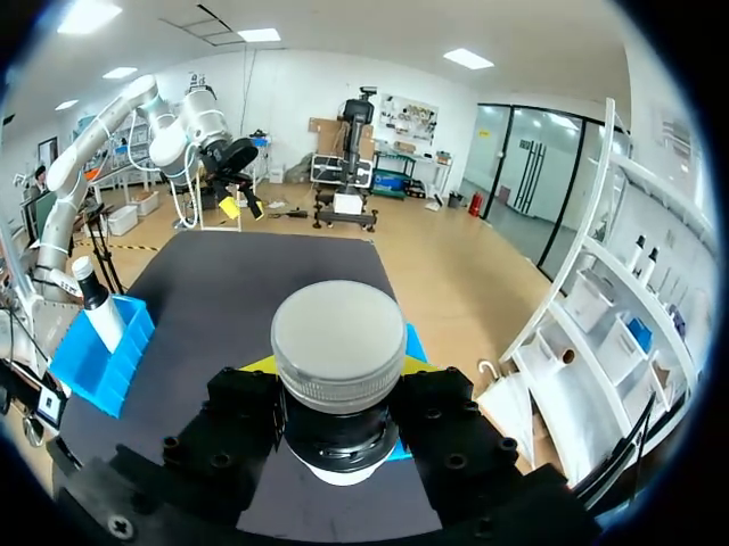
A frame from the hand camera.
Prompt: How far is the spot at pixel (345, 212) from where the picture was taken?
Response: 258.6 cm

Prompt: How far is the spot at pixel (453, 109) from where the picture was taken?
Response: 370.3 cm

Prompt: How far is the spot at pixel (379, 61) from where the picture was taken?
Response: 309.7 cm

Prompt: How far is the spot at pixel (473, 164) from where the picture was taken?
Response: 416.5 cm

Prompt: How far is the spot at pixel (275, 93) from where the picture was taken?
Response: 321.4 cm

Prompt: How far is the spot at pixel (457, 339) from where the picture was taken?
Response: 151.4 cm

